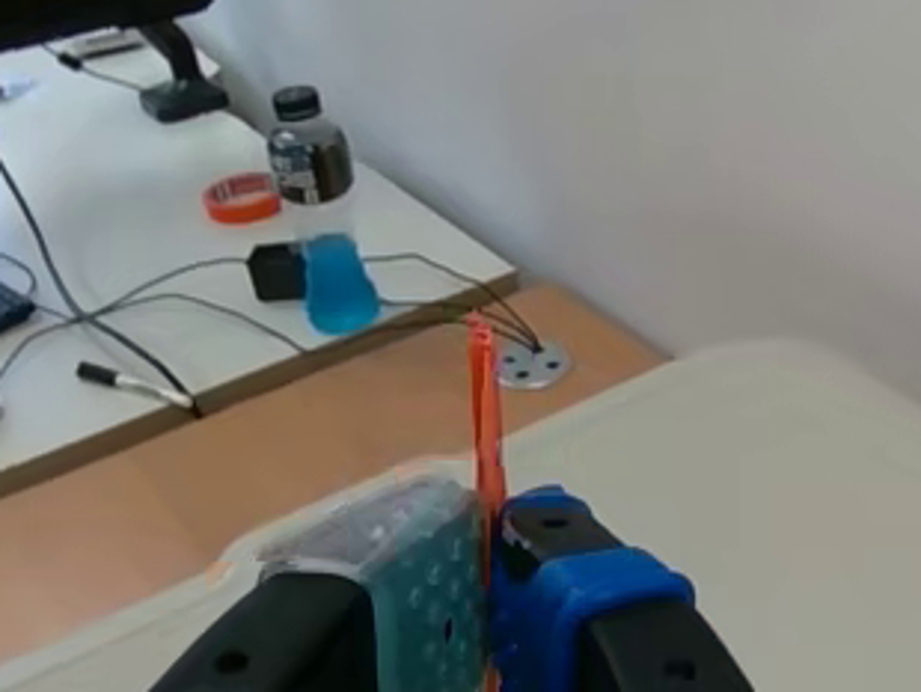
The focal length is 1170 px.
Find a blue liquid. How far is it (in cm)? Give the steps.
Location: (343, 304)
Edges: (325, 239), (348, 331)
Apparent size = √((348 − 325)² + (331 − 239)²) = 95 px
Actual size ≈ 8.9 cm
Distance from the camera = focal length × actual size ÷ apparent size = 1170 × 8.9 ÷ 95 = 109.6 cm
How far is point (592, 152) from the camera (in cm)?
103.1
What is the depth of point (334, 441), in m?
1.001
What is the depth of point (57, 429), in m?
1.013
